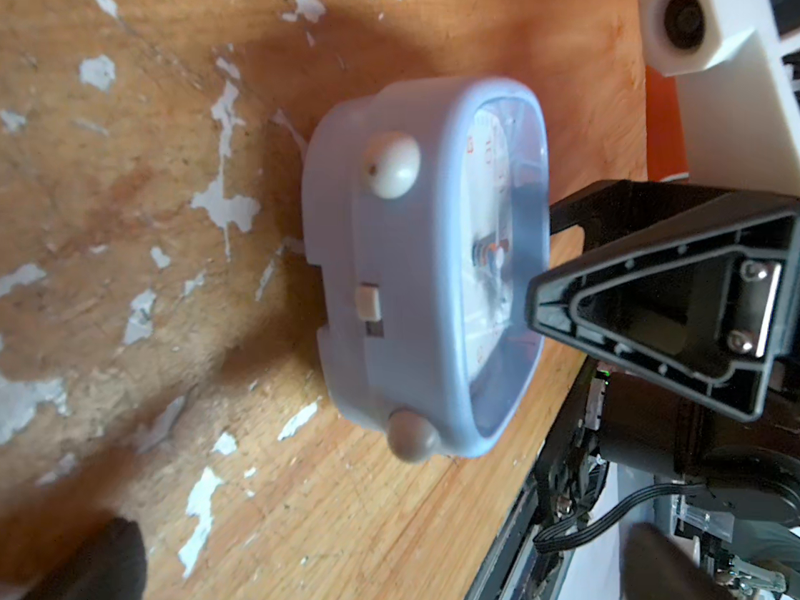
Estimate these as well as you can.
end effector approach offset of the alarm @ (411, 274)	0.028 m
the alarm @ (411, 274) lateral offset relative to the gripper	Right 0.004 m
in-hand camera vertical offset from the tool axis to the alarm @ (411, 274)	Up 0.043 m
